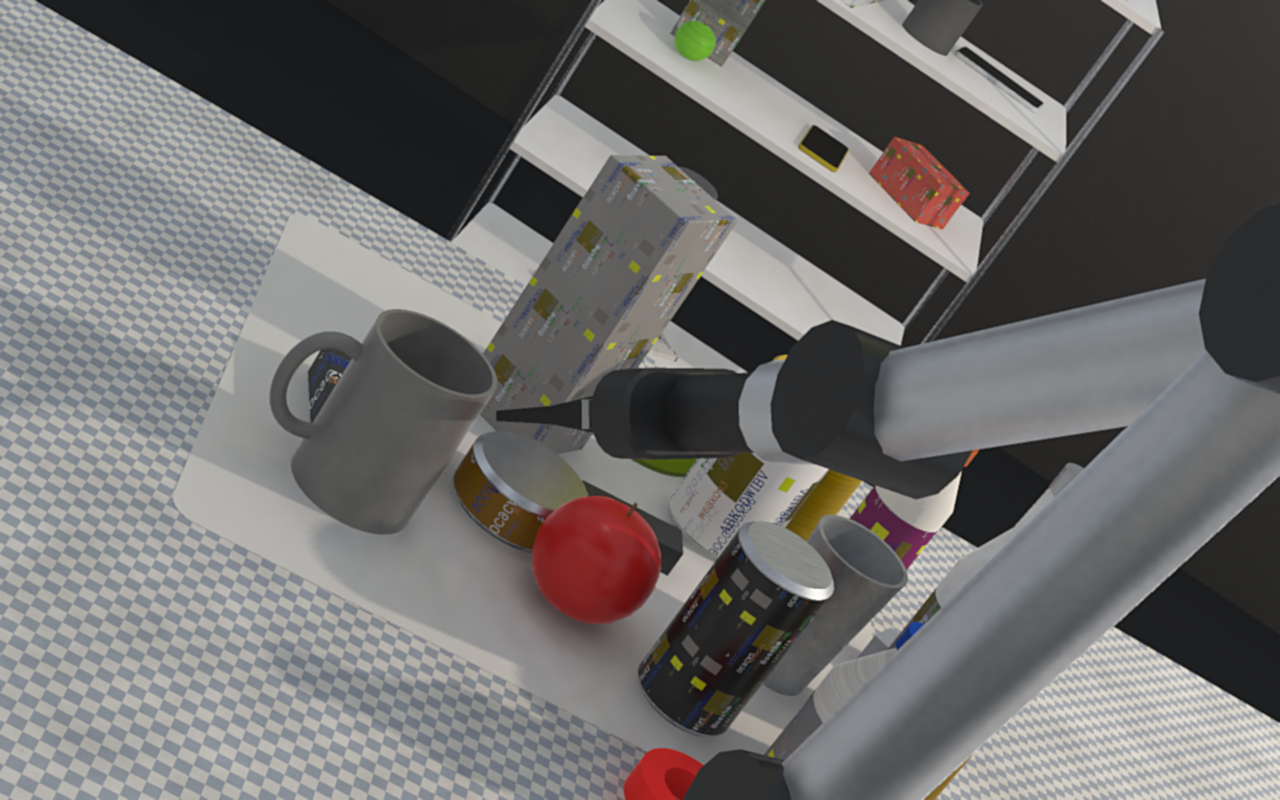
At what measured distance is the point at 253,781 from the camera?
40.31 inches

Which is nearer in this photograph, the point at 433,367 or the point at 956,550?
the point at 433,367

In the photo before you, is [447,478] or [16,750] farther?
[447,478]

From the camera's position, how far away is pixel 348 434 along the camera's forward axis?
4.034ft

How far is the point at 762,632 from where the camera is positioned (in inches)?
48.60

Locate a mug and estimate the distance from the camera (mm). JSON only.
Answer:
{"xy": [385, 417], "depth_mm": 1218}

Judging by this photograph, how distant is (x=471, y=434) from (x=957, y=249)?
1947mm

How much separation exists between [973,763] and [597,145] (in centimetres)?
212.6

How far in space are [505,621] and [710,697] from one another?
0.129 meters

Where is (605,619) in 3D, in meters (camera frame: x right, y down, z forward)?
(-0.021, 0.132, 1.283)

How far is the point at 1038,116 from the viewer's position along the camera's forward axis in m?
3.222

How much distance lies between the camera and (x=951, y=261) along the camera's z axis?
319.0 centimetres

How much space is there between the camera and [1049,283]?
15.125 ft

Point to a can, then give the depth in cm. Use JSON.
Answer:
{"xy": [513, 486], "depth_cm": 132.1}

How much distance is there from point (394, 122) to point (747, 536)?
3212 mm

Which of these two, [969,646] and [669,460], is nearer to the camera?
[969,646]

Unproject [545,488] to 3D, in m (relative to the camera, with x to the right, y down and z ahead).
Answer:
(-0.059, 0.056, 1.341)

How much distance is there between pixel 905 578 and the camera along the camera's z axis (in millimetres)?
1350

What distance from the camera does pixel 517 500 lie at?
131.5 cm
